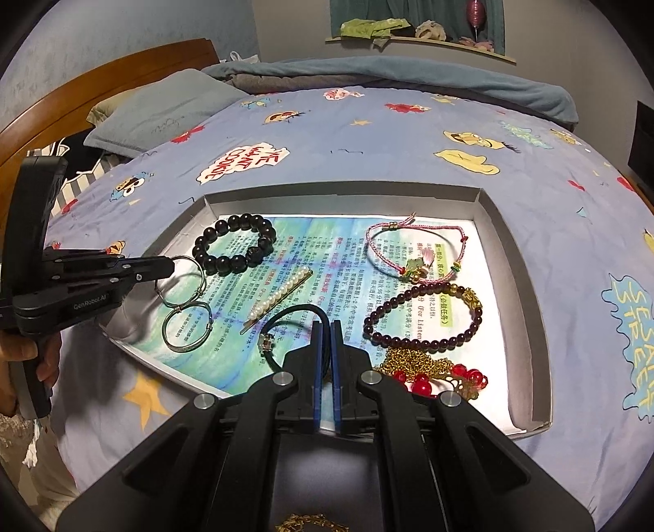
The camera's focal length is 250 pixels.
nearer the camera, the point at 413,146 or the point at 411,398 ... the point at 411,398
depth reading for the point at 299,451 ... 10.1 centimeters
viewer distance to the point at 516,120 ... 50.9 centimeters
the point at 259,112 minus the point at 125,226 depth ... 35.5 centimeters
